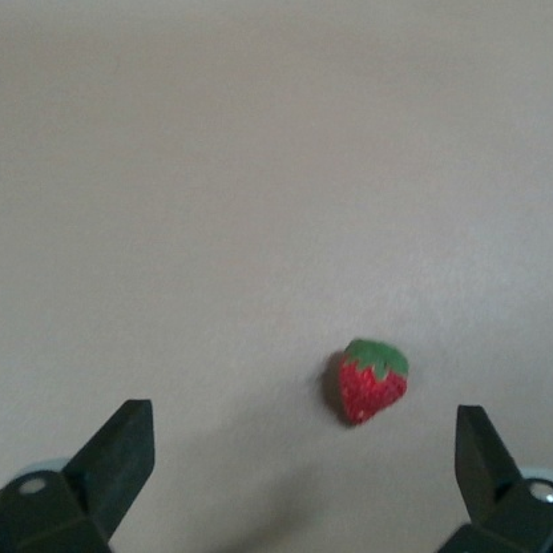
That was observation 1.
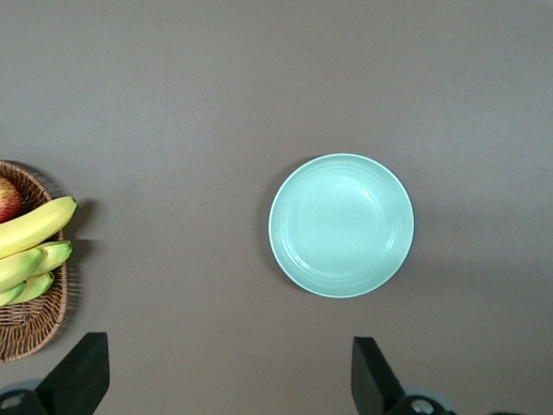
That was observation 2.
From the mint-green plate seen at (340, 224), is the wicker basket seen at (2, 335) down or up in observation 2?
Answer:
down
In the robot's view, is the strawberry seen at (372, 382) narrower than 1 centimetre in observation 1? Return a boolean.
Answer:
False
